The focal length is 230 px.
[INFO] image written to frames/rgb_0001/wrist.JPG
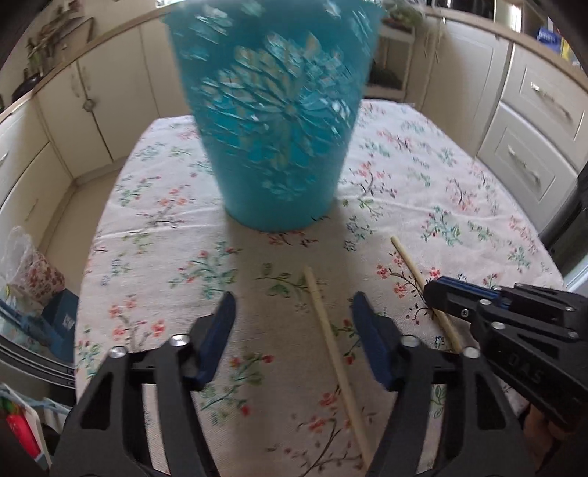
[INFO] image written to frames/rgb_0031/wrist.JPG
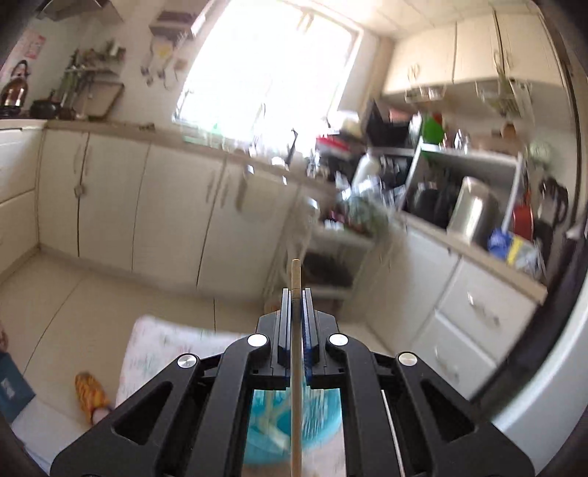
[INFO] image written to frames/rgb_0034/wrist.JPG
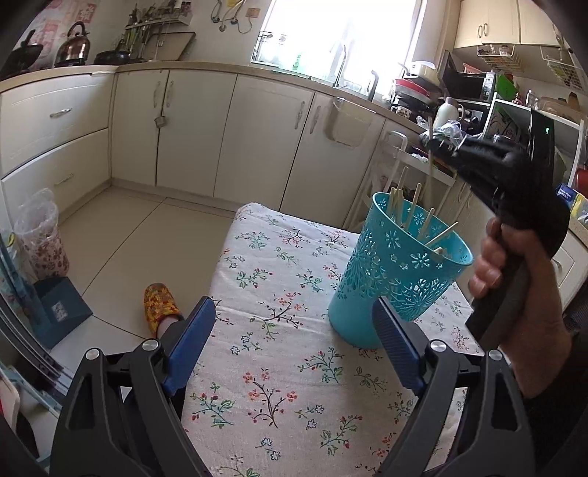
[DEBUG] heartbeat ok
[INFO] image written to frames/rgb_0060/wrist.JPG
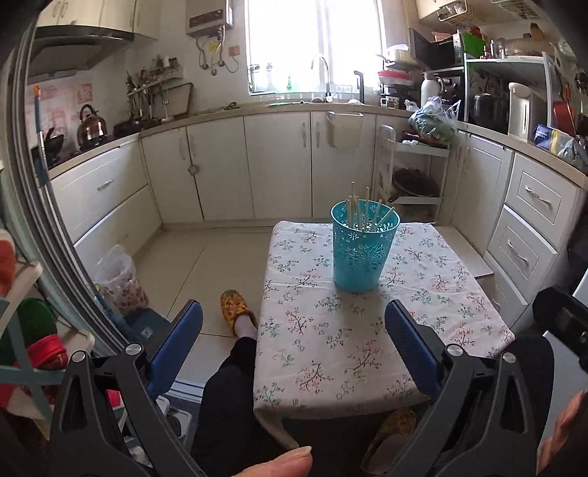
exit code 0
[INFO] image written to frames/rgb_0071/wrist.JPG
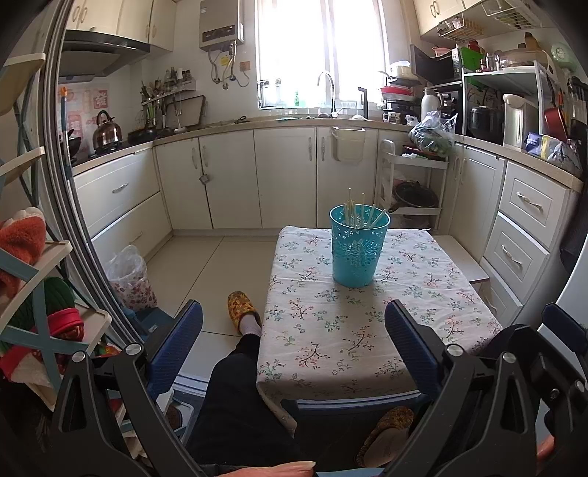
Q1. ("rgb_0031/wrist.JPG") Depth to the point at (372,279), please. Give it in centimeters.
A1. In camera coordinates, the point at (372,279) has a depth of 102.3 cm.

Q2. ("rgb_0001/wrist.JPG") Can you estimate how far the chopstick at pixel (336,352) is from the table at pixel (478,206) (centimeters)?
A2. The distance of the table at pixel (478,206) from the chopstick at pixel (336,352) is about 23.1 cm.

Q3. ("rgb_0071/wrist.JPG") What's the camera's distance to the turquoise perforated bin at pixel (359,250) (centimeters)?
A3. The picture puts the turquoise perforated bin at pixel (359,250) at a depth of 44.0 cm.

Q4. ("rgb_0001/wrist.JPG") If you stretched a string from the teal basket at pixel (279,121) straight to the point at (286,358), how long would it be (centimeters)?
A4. distance from the teal basket at pixel (279,121) to the point at (286,358) is roughly 12.5 cm

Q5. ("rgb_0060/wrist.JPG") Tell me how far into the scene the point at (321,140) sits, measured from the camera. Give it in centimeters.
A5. The range from the camera to the point at (321,140) is 117.6 cm.

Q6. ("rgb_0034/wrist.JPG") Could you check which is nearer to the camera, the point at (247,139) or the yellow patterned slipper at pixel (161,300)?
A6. Comparing how far the point at (247,139) and the yellow patterned slipper at pixel (161,300) are from the camera, the nearer is the yellow patterned slipper at pixel (161,300).

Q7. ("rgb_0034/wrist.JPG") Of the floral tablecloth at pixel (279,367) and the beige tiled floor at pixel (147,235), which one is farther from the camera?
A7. Comparing the beige tiled floor at pixel (147,235) with the floral tablecloth at pixel (279,367), the object at greater depth is the beige tiled floor.

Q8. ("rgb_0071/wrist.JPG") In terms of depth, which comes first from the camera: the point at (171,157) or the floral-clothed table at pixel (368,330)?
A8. Of the floral-clothed table at pixel (368,330) and the point at (171,157), the one nearer the lens is the floral-clothed table at pixel (368,330).

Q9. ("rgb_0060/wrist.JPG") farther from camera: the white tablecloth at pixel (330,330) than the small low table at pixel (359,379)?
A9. Yes.

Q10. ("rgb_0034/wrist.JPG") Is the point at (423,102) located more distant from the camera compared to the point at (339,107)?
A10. Yes.

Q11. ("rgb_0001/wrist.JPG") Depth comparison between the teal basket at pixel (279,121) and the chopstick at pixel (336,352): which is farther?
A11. Between the chopstick at pixel (336,352) and the teal basket at pixel (279,121), the one that lies farther from the camera is the chopstick.

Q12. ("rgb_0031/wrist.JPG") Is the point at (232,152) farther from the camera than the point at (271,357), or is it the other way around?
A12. Ranking the point at (232,152) and the point at (271,357) by depth, the farther comes out as the point at (232,152).

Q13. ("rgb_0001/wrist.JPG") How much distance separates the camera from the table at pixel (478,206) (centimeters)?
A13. The table at pixel (478,206) sits 19.6 cm from the camera.

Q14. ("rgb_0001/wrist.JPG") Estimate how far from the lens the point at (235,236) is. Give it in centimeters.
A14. Seen from the camera, the point at (235,236) lies at a depth of 17.1 cm.

